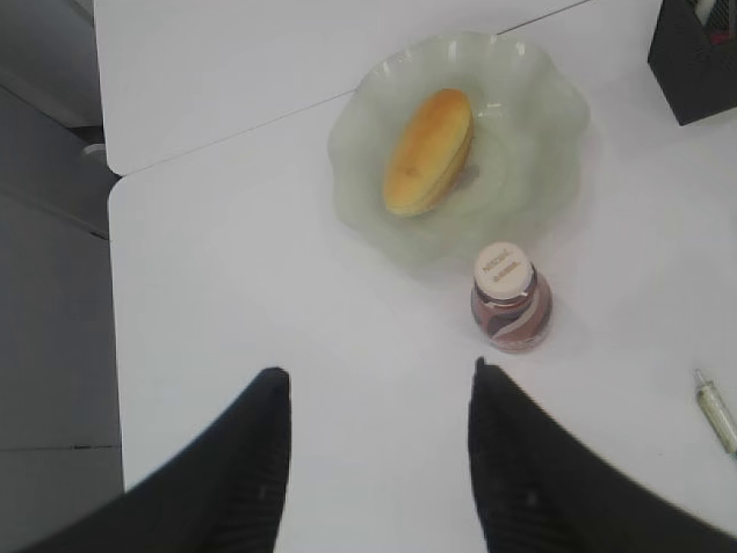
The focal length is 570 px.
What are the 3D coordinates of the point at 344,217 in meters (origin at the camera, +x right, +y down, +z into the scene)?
(-0.021, -0.051, 0.490)

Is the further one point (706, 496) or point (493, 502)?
point (706, 496)

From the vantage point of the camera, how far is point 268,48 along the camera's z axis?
62.9 cm

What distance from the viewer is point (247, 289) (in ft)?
1.836

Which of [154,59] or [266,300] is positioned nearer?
[266,300]

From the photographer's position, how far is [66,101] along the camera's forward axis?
1467 mm

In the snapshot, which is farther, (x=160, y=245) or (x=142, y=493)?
(x=160, y=245)

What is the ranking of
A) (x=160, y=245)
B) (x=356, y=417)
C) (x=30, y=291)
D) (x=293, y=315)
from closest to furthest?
(x=356, y=417) < (x=293, y=315) < (x=160, y=245) < (x=30, y=291)

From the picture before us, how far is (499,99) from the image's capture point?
1.692 feet

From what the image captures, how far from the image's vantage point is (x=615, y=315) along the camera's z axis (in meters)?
0.457

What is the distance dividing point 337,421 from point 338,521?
0.078 m

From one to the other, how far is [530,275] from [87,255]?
41.88 inches

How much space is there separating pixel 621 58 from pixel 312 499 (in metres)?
0.470

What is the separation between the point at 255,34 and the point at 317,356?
0.375m

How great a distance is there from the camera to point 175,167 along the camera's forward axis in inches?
24.55

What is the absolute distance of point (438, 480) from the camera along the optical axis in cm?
46.5

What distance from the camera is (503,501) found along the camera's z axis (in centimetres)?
9.7

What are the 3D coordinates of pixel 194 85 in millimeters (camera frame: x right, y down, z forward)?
(-198, -218, 646)

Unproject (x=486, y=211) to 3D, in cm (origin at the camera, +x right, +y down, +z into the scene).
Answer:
(10.5, -5.8, 50.6)

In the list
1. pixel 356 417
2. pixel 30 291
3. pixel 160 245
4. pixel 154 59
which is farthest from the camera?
pixel 30 291

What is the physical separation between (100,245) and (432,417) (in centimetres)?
96.5

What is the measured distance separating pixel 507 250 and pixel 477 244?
6.09 inches

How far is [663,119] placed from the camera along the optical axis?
0.485 metres
